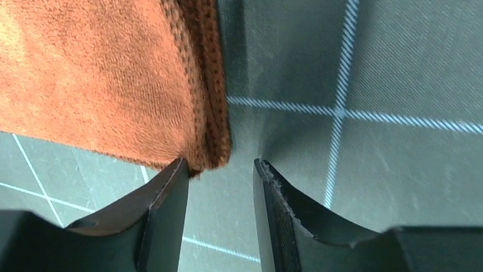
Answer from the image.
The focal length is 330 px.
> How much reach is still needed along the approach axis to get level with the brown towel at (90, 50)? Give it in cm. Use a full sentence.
The axial distance from the jaws to the brown towel at (90, 50) is 3.2 cm.
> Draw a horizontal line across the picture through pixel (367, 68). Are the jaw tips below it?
Yes.
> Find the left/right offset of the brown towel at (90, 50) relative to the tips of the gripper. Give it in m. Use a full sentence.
Relative to the jaws, the side-to-side position of the brown towel at (90, 50) is 0.055 m to the left.
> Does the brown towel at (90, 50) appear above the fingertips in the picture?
Yes.
